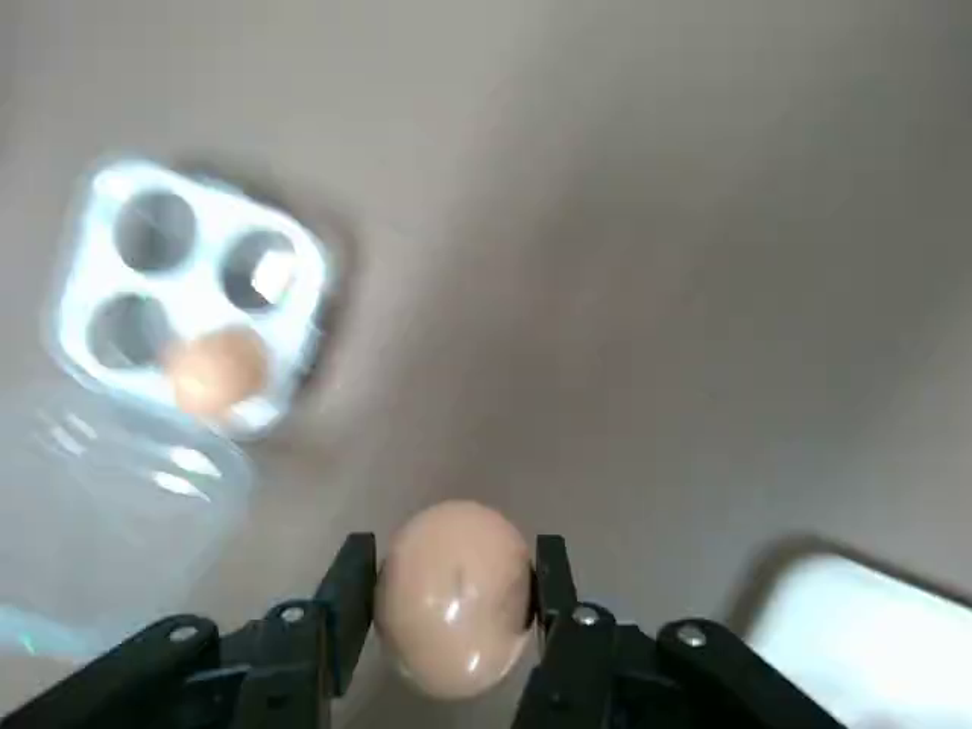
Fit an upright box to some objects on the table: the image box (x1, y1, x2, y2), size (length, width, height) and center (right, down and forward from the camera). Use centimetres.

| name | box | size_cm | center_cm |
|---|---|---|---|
| clear plastic egg carton | [50, 159, 334, 439] | [13.1, 11.1, 3.5] | [-14.3, -3.3, 27.5] |

